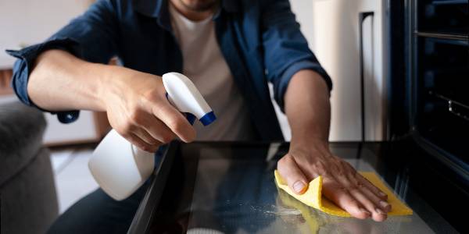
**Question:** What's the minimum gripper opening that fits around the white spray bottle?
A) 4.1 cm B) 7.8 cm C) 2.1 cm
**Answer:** B

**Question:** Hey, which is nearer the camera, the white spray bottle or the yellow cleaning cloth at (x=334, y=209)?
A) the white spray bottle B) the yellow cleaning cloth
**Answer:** B

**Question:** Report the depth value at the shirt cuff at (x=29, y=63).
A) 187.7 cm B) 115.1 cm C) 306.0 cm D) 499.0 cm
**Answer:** B

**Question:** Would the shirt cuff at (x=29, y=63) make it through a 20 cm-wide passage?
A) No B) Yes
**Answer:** B

